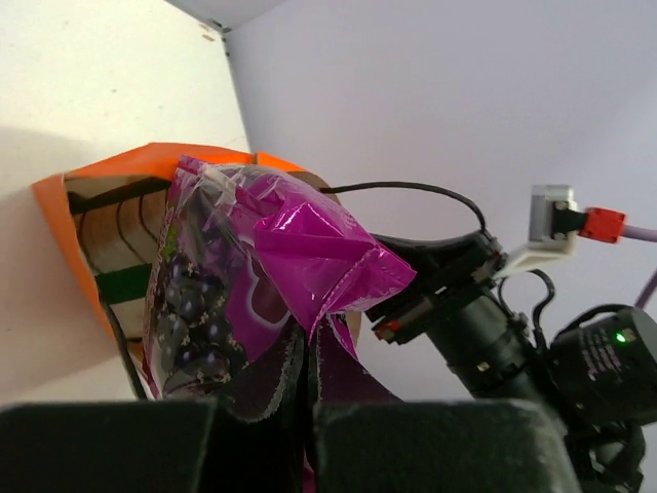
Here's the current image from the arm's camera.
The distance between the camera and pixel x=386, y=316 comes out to 29 cm.
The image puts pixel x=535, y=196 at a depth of 25 cm.
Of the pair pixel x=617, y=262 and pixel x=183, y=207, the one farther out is pixel x=617, y=262.
